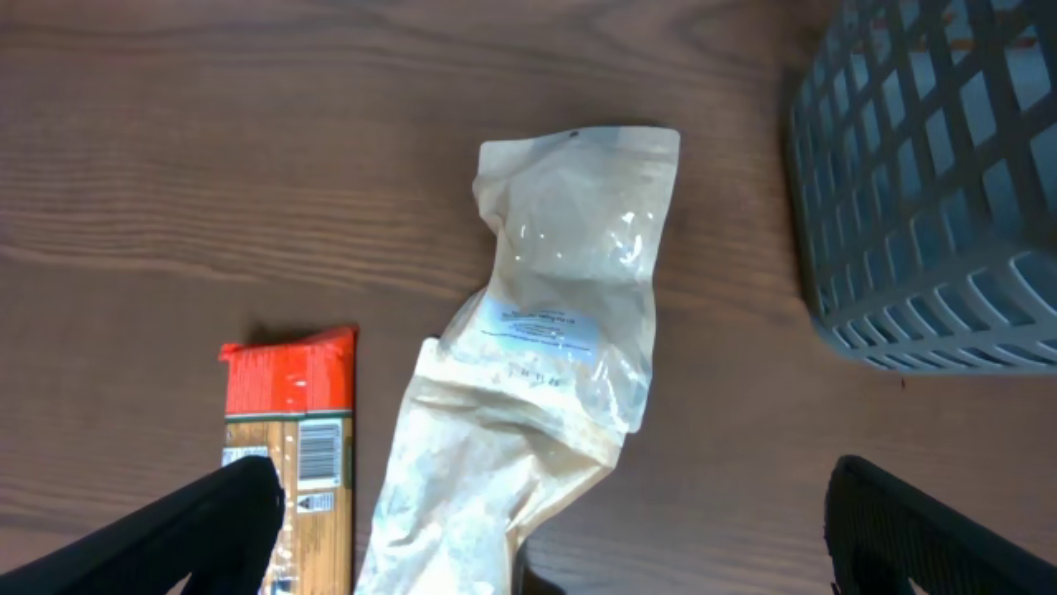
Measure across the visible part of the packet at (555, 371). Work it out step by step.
Real size: about 15.7 cm
Endpoints: (428, 339), (645, 394)
Apparent size = sqrt((645 - 428)^2 + (394 - 339)^2) = 224 px
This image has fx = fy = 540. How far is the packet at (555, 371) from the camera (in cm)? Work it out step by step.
Distance = focal length * real size / apparent size = 540 * 15.7 / 224 = 37.8 cm
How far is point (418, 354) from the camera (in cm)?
39.1
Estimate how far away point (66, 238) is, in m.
0.423
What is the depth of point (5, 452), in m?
0.384
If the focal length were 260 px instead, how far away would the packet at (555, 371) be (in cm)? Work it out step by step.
Distance = focal length * real size / apparent size = 260 * 15.7 / 224 = 18.2 cm
